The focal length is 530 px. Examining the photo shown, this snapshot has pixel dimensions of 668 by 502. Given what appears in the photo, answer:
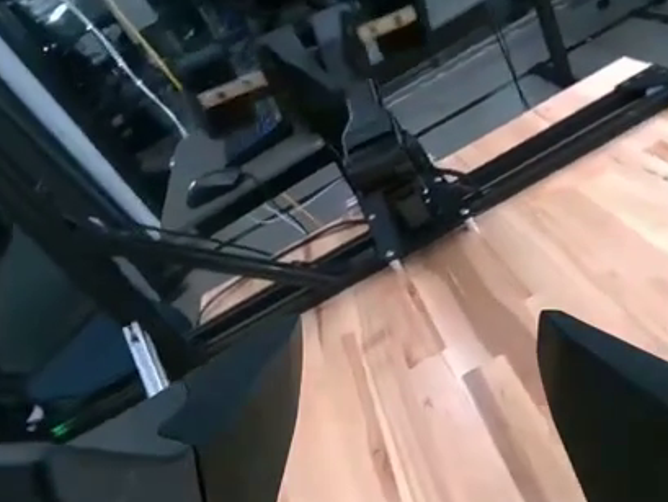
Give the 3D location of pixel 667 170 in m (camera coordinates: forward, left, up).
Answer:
(0.546, -0.362, 0.087)

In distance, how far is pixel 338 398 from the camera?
54.2 centimetres

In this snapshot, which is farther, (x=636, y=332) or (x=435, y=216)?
(x=435, y=216)

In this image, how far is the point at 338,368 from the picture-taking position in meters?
0.576

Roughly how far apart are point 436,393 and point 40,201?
449mm

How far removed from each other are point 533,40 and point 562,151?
2.908 meters

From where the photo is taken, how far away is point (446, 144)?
2.706m

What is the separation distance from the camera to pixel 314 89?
1.213 ft

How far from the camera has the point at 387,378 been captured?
529mm

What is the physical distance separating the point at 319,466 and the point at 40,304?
1504 mm

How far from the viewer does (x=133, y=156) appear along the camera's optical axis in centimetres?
351.2

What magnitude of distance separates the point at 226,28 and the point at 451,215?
1.261ft

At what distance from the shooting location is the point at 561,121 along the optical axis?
27.22 inches

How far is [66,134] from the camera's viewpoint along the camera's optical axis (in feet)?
10.165

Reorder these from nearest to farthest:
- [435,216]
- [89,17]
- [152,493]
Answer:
[152,493]
[435,216]
[89,17]

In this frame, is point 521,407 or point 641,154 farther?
point 641,154

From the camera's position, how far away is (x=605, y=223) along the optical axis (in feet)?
1.759

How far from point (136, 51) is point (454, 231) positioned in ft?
10.395

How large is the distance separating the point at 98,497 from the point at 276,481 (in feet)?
0.172

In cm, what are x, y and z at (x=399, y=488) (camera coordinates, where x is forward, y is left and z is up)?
(42.9, -5.4, -19.2)

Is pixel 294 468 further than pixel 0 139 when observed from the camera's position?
No

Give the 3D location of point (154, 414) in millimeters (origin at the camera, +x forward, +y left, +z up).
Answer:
(66, 22, -20)

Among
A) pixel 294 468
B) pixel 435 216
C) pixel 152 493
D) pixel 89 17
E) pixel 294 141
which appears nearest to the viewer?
pixel 152 493
